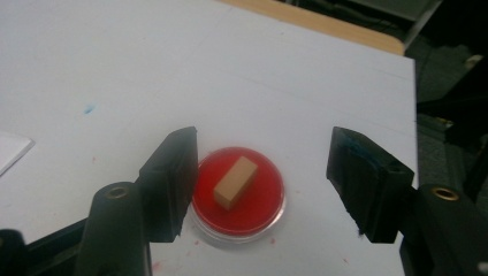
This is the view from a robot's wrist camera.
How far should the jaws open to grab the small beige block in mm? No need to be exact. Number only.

17

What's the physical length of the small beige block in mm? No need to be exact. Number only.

38

